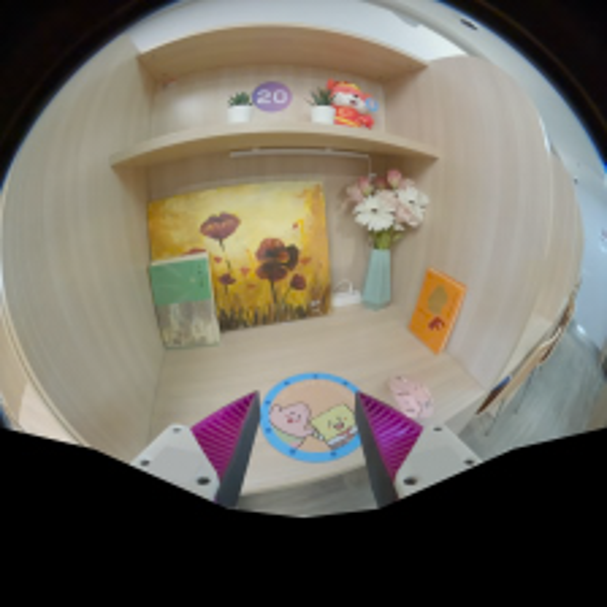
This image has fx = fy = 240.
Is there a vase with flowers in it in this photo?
Yes, a vase of flowers stands on the desk.
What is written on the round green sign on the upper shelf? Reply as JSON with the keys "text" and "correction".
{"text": "20", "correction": "The round sign is purple, not green."}
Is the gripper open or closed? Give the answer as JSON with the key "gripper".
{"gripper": "open"}
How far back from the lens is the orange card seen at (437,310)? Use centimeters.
53.2 cm or so.
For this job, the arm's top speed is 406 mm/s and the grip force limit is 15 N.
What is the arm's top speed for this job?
406 mm/s
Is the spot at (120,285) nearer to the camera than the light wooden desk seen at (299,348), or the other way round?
Pretty sure it's the spot at (120,285).
